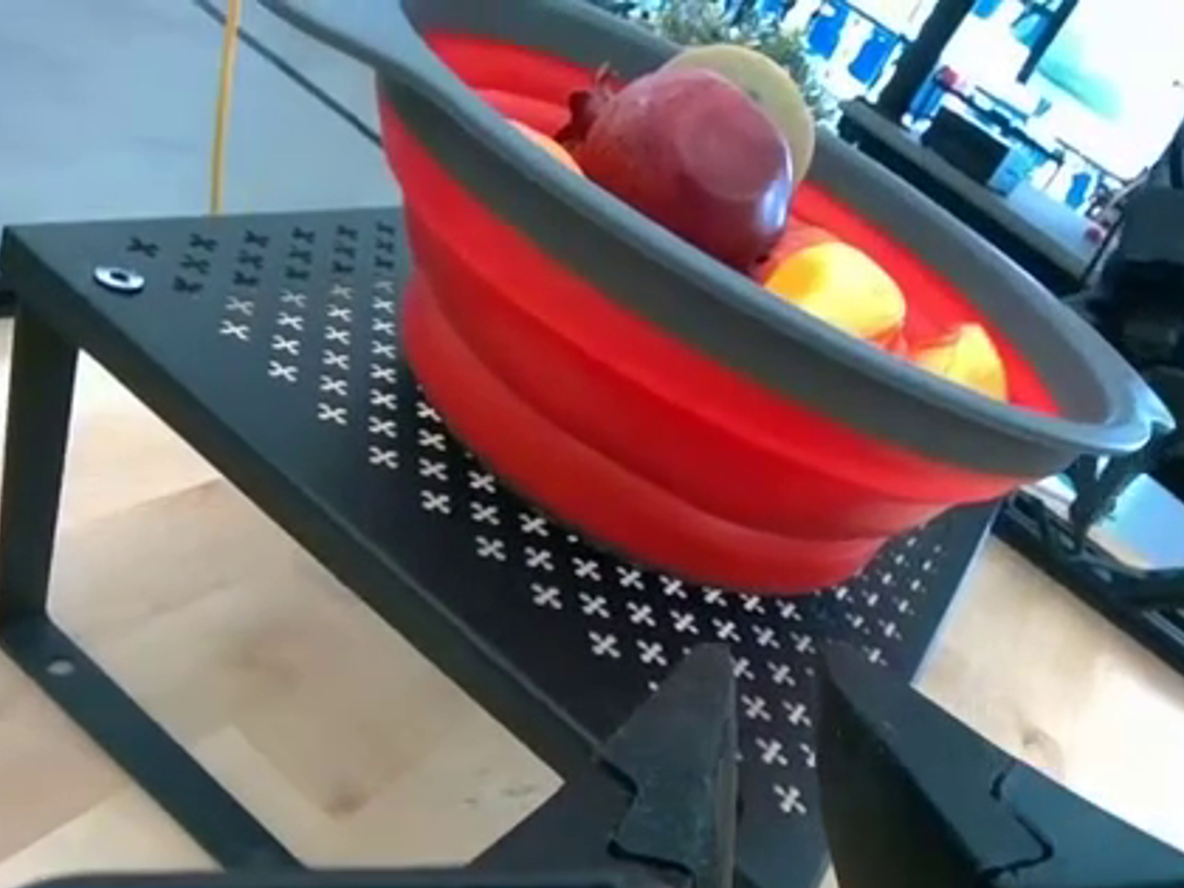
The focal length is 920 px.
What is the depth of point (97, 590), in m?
0.295
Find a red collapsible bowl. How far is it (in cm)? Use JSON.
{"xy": [720, 435], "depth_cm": 15.5}
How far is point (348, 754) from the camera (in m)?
0.294
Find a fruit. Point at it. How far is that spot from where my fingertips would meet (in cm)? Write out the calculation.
Where the fingertips would meet: pixel (764, 677), depth ≈ 11.0 cm
Fruit: pixel (669, 139), depth ≈ 18.3 cm
Ahead = object depth - fingertip depth = 18.3 - 11.0 = 7.3 cm
Right of the fingertips ≈ -1.2 cm
Down from the fingertips ≈ -9.5 cm
Total distance = √(ahead² + right² + down²) = √(7.3² + (-1.2)² + (-9.5)²) = 12.0 cm
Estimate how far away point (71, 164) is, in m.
1.993
